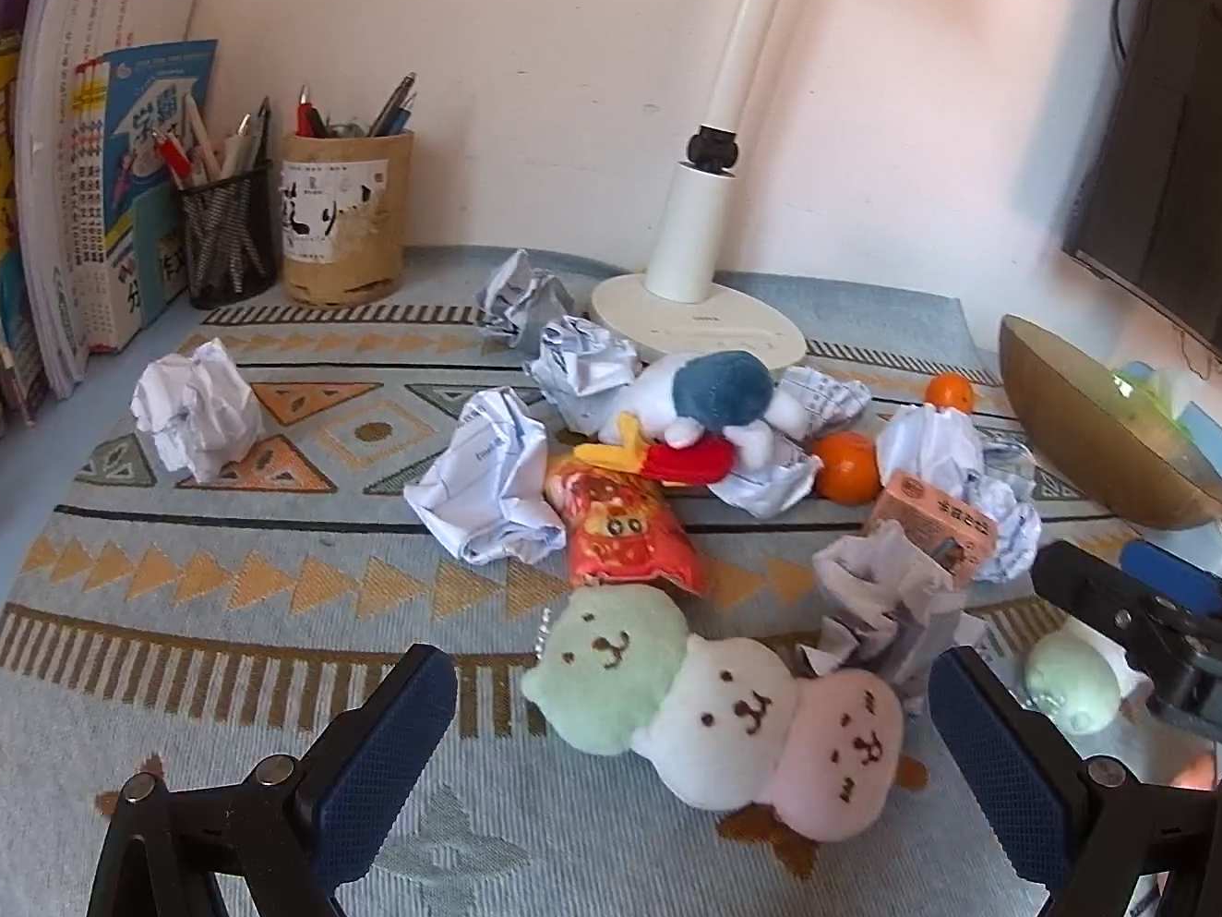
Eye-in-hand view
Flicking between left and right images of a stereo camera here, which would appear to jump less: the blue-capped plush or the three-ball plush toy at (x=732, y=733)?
the blue-capped plush
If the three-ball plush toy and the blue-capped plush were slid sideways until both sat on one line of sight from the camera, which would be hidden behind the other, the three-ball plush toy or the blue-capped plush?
the blue-capped plush
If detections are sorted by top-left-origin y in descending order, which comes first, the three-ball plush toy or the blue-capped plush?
the three-ball plush toy
